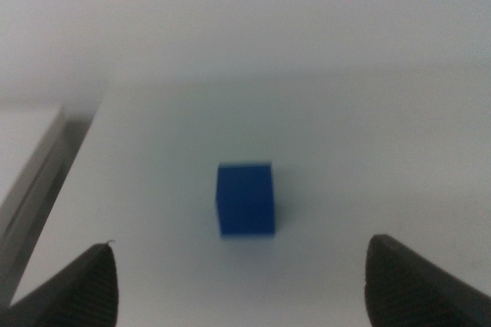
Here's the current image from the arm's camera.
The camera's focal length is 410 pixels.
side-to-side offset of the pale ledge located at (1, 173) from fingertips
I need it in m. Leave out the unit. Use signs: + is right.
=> -0.265
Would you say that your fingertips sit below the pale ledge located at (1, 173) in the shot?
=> yes
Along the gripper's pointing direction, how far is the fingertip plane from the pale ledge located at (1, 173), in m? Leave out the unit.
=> 0.343
